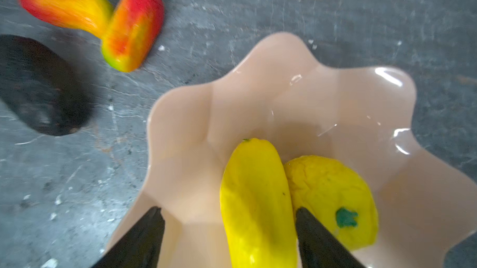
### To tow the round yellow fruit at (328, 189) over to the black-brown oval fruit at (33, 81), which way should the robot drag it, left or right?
left

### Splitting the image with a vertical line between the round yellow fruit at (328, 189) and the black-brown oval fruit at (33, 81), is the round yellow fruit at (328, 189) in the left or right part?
right

